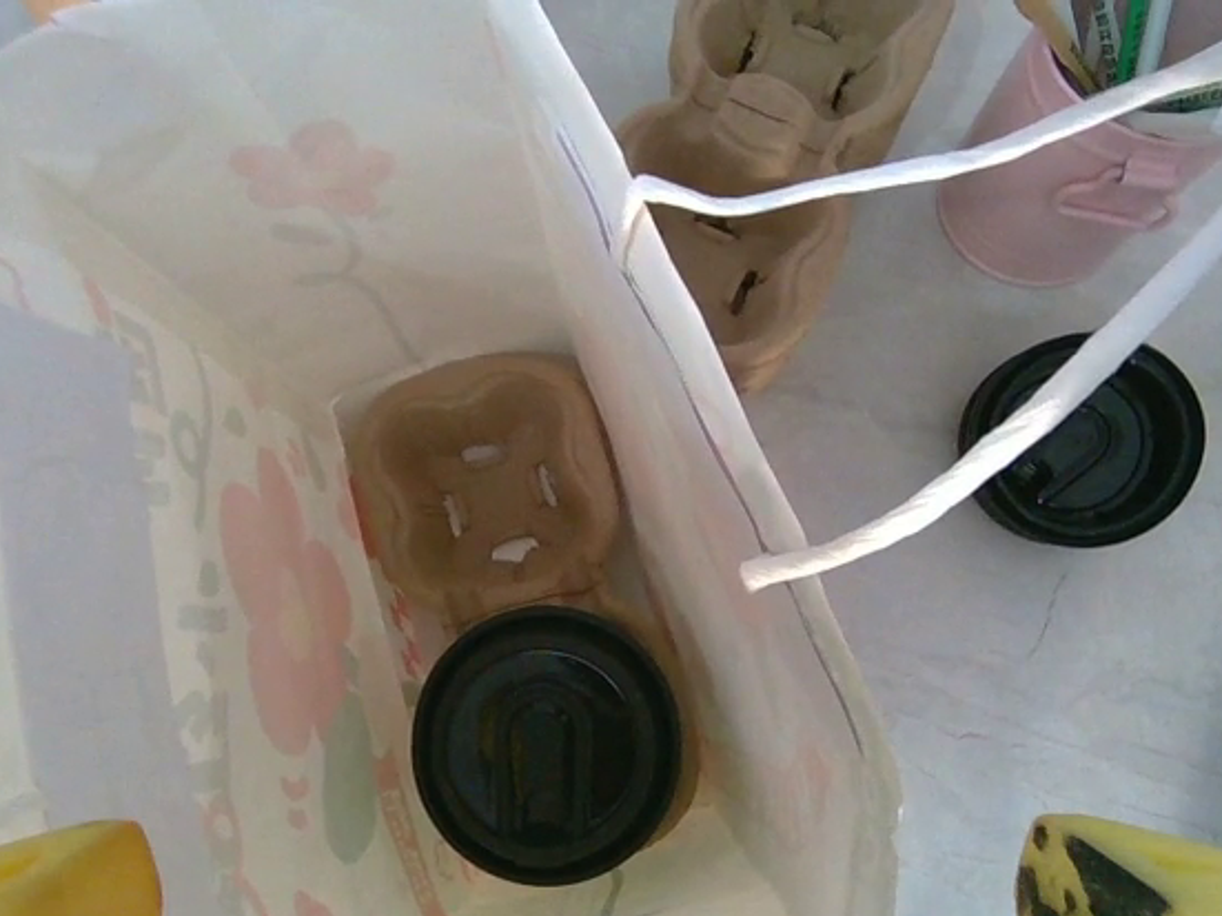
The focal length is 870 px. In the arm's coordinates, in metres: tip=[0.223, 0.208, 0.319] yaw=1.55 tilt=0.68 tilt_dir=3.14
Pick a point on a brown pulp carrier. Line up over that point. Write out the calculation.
Brown pulp carrier: at (482, 477)
Where the gripper would land: (593, 775)
Error right in the picture ≈ -0.051 m
Error up in the picture ≈ 0.132 m
Picture right, in the arm's axes = (cos(yaw), sin(yaw)) = (cos(1.55), sin(1.55)) = (0.021, 1.000)
Picture up, in the arm's axes = (-sin(yaw), cos(yaw)) = (-1.000, 0.021)
Move = error right × picture right + error up × picture up = -0.051 × (0.021, 1.000) + 0.132 × (-1.000, 0.021) = (-0.133, -0.048) m
Target = tip + move = (0.223, 0.208) + (-0.133, -0.048) = (0.090, 0.160) m
Distance to move = √((-0.133)² + (-0.048)²) = 0.141 m
Lined up already (within 0.02 m)? 0.141 ≥ 0.02, so no
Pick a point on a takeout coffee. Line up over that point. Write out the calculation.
Takeout coffee: at (546, 744)
Where the gripper would land: (593, 775)
Error right in the picture ≈ -0.014 m
Error up in the picture ≈ 0.011 m
Picture right, in the arm's axes = (cos(yaw), sin(yaw)) = (cos(1.55), sin(1.55)) = (0.021, 1.000)
Picture up, in the arm's axes = (-sin(yaw), cos(yaw)) = (-1.000, 0.021)
Move = error right × picture right + error up × picture up = -0.014 × (0.021, 1.000) + 0.011 × (-1.000, 0.021) = (-0.011, -0.014) m
Target = tip + move = (0.223, 0.208) + (-0.011, -0.014) = (0.212, 0.194) m
Distance to move = √((-0.011)² + (-0.014)²) = 0.018 m
Lined up already (within 0.02 m)? 0.018 < 0.02, so yes
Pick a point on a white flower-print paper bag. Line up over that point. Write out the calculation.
White flower-print paper bag: at (94, 444)
Where the gripper would land: (593, 775)
Error right in the picture ≈ -0.107 m
Error up in the picture ≈ 0.076 m
Picture right, in the arm's axes = (cos(yaw), sin(yaw)) = (cos(1.55), sin(1.55)) = (0.021, 1.000)
Picture up, in the arm's axes = (-sin(yaw), cos(yaw)) = (-1.000, 0.021)
Move = error right × picture right + error up × picture up = -0.107 × (0.021, 1.000) + 0.076 × (-1.000, 0.021) = (-0.078, -0.105) m
Target = tip + move = (0.223, 0.208) + (-0.078, -0.105) = (0.145, 0.103) m
Distance to move = √((-0.078)² + (-0.105)²) = 0.131 m
Lined up already (within 0.02 m)? 0.131 ≥ 0.02, so no
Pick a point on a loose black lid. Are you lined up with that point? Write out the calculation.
Loose black lid: at (1081, 442)
Where the gripper would land: (593, 775)
Error right in the picture ≈ 0.215 m
Error up in the picture ≈ 0.134 m
Picture right, in the arm's axes = (cos(yaw), sin(yaw)) = (cos(1.55), sin(1.55)) = (0.021, 1.000)
Picture up, in the arm's axes = (-sin(yaw), cos(yaw)) = (-1.000, 0.021)
Move = error right × picture right + error up × picture up = 0.215 × (0.021, 1.000) + 0.134 × (-1.000, 0.021) = (-0.129, 0.218) m
Target = tip + move = (0.223, 0.208) + (-0.129, 0.218) = (0.094, 0.426) m
Distance to move = √((-0.129)² + 0.218²) = 0.253 m
Lined up (within 0.02 m)? 0.253 ≥ 0.02, so no
